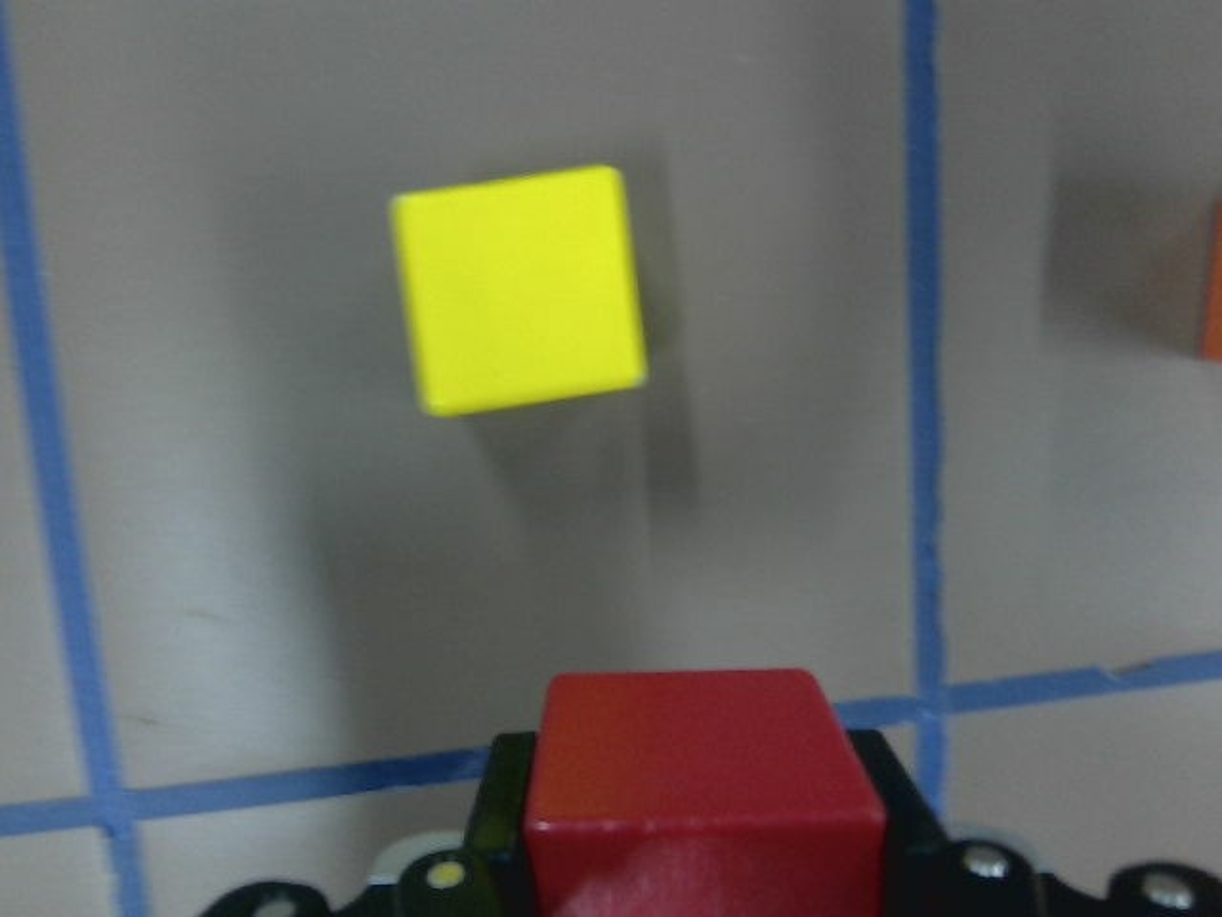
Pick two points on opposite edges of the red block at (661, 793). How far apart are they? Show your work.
Physical size ≈ 4.9 cm
Endpoints: (529, 793), (875, 793)
Apparent size = 875 - 529 = 346 px
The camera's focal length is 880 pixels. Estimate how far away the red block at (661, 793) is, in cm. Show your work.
Depth = focal length · physical size / apparent size = 880 · 4.9 / 346 = 12.5 cm
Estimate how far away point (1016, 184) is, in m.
0.240
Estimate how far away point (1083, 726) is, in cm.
26.8
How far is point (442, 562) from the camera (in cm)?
24.6
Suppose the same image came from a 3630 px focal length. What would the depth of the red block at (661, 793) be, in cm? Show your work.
Depth = focal length · physical size / apparent size = 3630 · 4.9 / 346 = 51.4 cm
